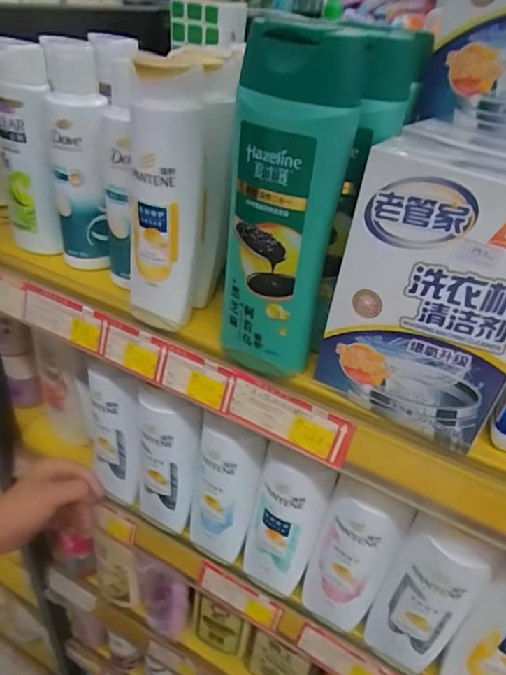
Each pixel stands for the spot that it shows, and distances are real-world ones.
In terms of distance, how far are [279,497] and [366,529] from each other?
76 millimetres

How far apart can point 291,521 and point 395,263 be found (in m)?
0.260

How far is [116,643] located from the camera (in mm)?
848

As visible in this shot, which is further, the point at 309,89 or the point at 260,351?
the point at 260,351

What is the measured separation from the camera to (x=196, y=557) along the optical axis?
0.537 metres

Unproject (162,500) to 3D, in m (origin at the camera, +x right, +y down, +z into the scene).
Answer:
(-0.095, 0.172, 0.516)

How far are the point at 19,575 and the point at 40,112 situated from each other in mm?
958

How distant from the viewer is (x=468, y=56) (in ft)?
1.032

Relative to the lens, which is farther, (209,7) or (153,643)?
(153,643)

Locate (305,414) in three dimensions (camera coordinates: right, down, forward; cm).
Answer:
(3.7, 5.4, 34.4)

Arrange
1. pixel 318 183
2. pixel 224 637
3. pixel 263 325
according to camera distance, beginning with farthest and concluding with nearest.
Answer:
pixel 224 637
pixel 263 325
pixel 318 183

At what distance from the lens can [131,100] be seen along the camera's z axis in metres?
0.296

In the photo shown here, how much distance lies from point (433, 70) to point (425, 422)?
9.27 inches

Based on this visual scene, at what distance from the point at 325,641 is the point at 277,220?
16.61 inches

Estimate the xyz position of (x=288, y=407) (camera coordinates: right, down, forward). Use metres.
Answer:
(0.026, 0.050, 0.349)

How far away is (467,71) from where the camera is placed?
318 millimetres

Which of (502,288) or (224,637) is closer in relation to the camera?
(502,288)

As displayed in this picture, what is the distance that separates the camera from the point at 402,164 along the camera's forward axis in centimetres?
25.5

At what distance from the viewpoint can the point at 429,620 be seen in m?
0.400

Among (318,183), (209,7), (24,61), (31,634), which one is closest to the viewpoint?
(318,183)

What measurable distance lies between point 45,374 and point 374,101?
457 millimetres

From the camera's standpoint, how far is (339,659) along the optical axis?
1.578ft

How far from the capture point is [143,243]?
0.347 m
